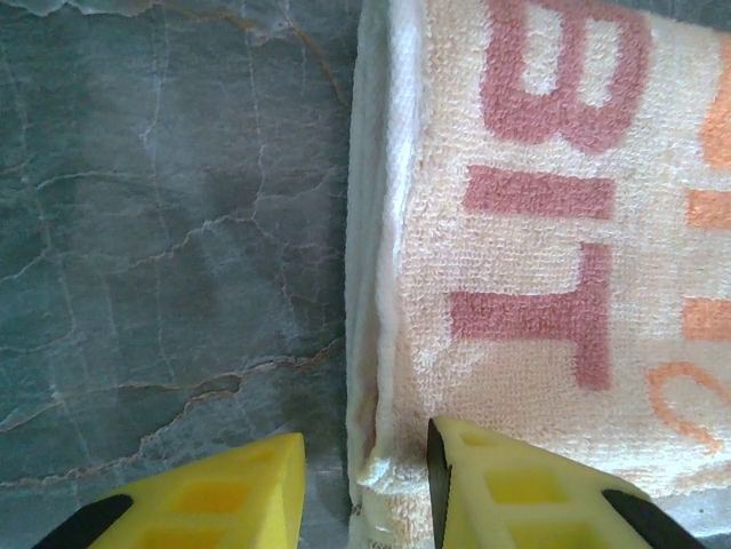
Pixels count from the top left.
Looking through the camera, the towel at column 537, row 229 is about 98 millimetres away.
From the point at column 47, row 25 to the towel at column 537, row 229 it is 107 millimetres.
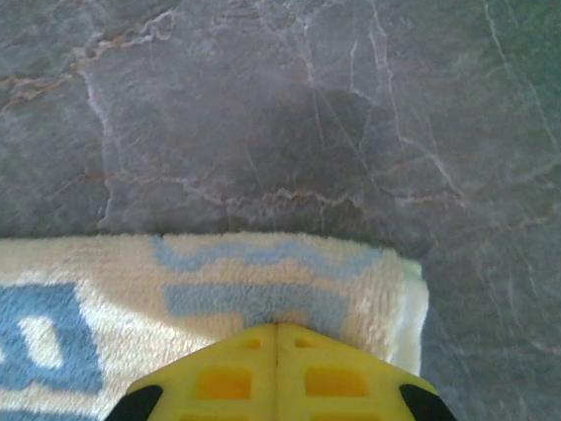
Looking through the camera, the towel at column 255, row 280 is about 91 millimetres away.
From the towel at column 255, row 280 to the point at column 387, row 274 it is 30 millimetres.
